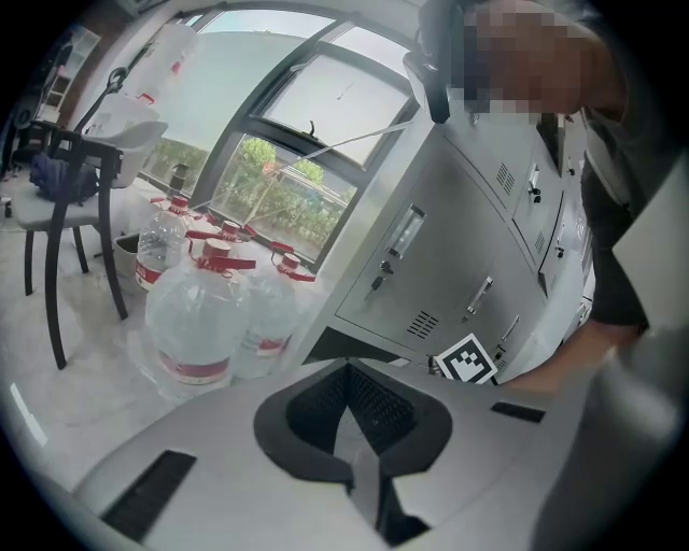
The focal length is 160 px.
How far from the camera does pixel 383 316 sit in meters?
0.346

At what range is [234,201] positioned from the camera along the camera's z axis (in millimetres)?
915

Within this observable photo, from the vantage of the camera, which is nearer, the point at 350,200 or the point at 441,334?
the point at 441,334

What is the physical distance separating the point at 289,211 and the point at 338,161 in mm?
438

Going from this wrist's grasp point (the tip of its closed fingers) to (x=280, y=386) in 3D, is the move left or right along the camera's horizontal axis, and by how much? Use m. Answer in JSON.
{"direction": "left", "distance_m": 0.038}

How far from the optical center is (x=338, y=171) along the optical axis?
905mm

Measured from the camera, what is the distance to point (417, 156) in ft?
0.845

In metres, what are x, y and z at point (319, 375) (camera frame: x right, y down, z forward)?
(-0.013, 0.055, 0.082)

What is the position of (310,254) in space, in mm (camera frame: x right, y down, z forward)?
(-207, -138, 1043)

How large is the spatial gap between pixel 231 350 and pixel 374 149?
1.206m

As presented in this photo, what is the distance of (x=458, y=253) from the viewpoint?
0.321 m

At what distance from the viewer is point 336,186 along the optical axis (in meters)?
0.940

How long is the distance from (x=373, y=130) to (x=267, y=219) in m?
0.881

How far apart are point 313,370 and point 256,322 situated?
1.535ft

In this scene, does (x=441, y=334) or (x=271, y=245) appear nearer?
(x=441, y=334)

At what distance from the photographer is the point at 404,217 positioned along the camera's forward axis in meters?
0.290

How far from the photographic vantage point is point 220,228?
513 millimetres

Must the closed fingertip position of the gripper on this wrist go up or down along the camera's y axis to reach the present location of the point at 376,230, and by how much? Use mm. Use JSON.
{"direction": "up", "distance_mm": 137}

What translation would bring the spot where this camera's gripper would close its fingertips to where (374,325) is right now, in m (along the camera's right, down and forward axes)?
(0.063, 0.058, 0.240)

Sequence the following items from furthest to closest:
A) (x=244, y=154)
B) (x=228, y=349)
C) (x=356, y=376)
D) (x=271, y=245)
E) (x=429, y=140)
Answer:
(x=244, y=154) > (x=271, y=245) > (x=228, y=349) > (x=429, y=140) > (x=356, y=376)

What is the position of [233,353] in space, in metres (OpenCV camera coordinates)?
(-0.302, 0.216, 0.376)

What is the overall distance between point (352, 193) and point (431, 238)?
0.789 m

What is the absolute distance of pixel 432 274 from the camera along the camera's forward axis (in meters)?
0.330

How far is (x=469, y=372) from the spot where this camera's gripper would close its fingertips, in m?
0.183

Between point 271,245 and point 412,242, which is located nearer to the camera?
point 412,242

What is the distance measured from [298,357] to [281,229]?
0.854 m

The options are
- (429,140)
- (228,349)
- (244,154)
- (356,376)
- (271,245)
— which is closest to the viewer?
(356,376)
